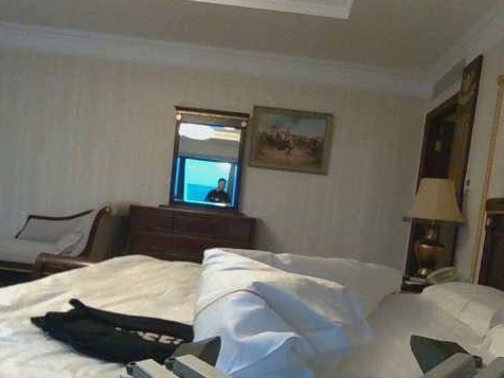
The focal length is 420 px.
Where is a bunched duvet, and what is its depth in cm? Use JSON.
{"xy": [272, 312], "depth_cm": 78.4}
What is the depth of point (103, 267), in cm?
190.1
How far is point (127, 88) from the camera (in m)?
4.12
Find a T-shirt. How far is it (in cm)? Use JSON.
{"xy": [113, 330], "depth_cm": 101.3}
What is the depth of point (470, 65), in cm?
311.4
